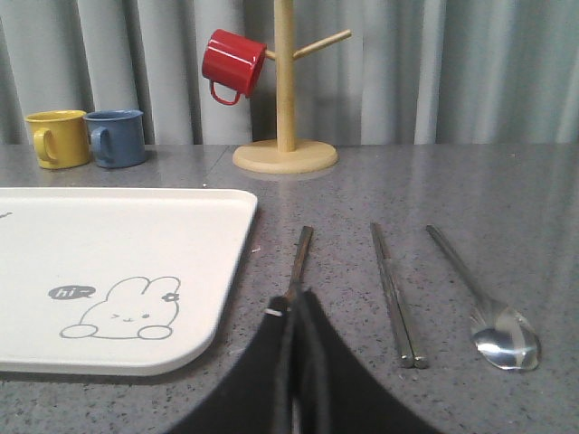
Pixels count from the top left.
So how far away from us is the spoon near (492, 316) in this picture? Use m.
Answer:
about 0.280 m
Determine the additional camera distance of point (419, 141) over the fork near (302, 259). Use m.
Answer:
about 0.350 m
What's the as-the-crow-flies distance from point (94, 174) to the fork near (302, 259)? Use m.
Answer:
about 0.352 m
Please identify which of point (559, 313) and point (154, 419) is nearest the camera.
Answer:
point (154, 419)
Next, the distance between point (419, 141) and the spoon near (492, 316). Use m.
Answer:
about 0.453 m
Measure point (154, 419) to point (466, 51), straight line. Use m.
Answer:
about 0.639 m
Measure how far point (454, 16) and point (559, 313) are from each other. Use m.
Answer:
about 0.494 m
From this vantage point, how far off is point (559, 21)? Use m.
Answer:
about 0.628 m
